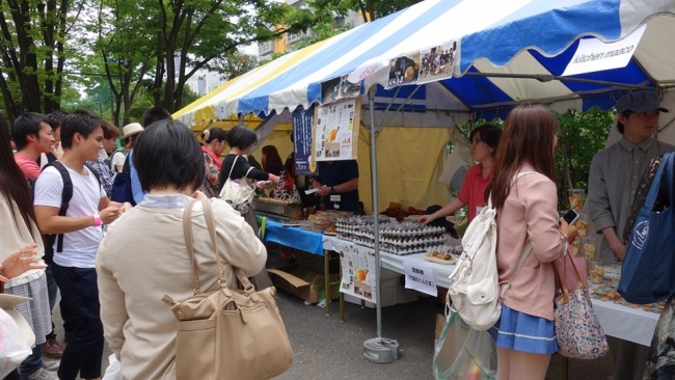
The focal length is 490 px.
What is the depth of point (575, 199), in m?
3.19
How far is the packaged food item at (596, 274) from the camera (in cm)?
295.3
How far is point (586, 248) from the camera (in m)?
3.06
